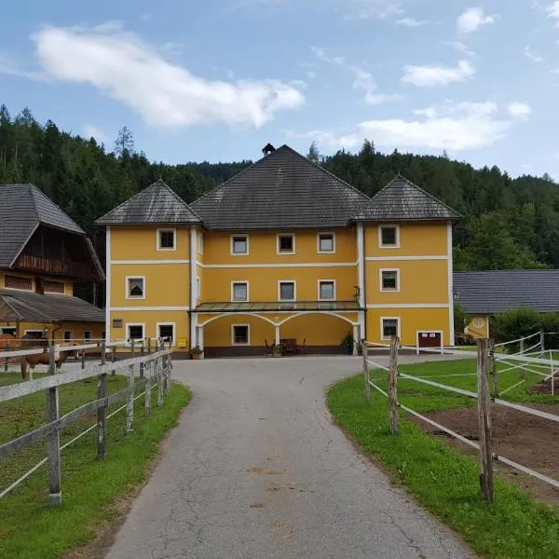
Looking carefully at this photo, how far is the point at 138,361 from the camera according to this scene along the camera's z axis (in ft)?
35.8

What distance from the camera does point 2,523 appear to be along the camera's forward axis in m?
5.62

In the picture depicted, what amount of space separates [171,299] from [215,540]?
33103mm

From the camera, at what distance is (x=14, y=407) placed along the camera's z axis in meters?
14.3

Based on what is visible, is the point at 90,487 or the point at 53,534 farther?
the point at 90,487

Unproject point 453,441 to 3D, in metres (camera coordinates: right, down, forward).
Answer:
(2.53, 2.35, 9.67)

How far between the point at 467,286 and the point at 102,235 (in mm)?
36888

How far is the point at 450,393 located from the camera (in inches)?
642

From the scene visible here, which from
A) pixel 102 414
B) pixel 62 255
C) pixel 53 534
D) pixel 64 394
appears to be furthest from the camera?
pixel 62 255

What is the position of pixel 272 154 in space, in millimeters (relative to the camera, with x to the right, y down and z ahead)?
(-475, -8522, 45156)

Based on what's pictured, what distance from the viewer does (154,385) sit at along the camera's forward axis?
16000 mm

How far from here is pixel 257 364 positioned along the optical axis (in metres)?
28.5

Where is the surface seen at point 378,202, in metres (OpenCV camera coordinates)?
(5.70, -4.42, 38.16)

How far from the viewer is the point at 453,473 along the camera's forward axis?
7188 mm

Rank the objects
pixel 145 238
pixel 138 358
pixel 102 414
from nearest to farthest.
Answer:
1. pixel 102 414
2. pixel 138 358
3. pixel 145 238

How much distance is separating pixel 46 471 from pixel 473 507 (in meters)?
4.99

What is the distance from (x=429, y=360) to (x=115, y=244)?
752 inches

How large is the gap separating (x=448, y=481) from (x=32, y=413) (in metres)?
9.38

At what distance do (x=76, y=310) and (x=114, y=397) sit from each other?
118 feet

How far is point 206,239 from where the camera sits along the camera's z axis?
1597 inches

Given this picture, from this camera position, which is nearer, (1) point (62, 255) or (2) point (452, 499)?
(2) point (452, 499)

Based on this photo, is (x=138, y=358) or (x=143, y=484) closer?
(x=143, y=484)

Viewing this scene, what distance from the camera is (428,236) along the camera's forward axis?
37594 millimetres
